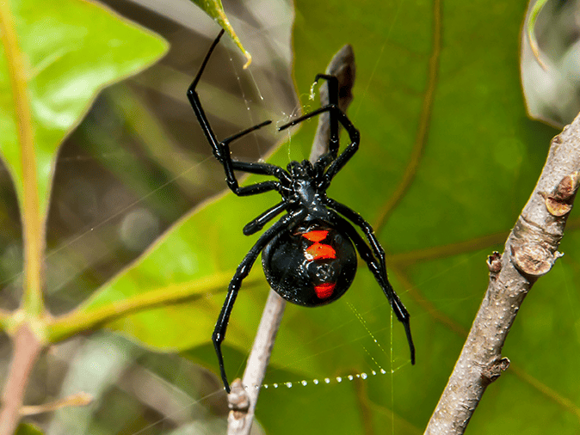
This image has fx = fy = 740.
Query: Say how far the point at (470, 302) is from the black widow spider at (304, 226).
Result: 1.9 cm
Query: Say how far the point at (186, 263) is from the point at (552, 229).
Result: 3.5 cm
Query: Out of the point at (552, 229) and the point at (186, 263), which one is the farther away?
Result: the point at (186, 263)
